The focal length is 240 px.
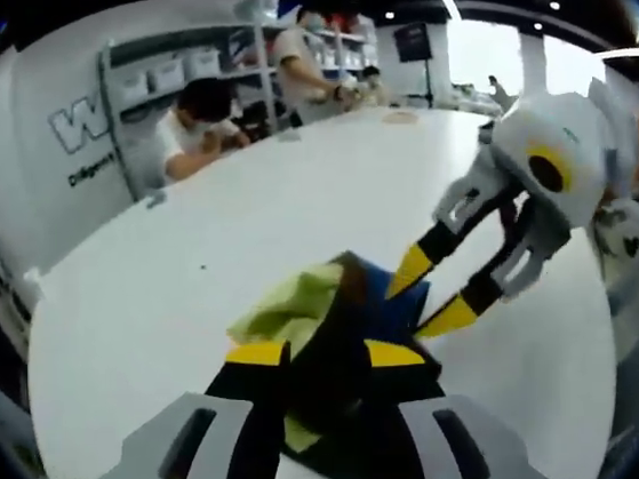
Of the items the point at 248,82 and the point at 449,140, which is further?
the point at 248,82

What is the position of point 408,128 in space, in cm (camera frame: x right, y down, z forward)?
(39.6, -49.3, 95.3)

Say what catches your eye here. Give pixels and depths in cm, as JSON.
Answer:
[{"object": "crumpled garment", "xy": [328, 317], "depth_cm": 13.3}, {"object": "round white table", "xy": [181, 246], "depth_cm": 40.1}]

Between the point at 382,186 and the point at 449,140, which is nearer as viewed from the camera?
the point at 382,186

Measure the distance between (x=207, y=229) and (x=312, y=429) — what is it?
0.40 meters

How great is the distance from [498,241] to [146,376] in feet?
1.64

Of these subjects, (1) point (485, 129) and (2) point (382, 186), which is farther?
(1) point (485, 129)

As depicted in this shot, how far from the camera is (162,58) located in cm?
158.1

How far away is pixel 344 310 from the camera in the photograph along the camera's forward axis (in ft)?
0.45

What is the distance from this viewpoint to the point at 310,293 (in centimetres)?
16.8

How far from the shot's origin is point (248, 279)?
31.0 centimetres

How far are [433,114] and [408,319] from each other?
5.210 ft

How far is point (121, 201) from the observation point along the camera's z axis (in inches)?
70.21

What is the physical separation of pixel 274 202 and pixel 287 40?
134.7 centimetres

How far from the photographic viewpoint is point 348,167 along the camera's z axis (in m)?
0.60

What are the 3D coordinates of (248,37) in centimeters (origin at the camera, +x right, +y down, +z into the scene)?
(-85.0, -238.2, 204.4)

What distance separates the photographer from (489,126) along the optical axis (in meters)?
0.68

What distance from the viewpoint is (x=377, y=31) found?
365.9 centimetres
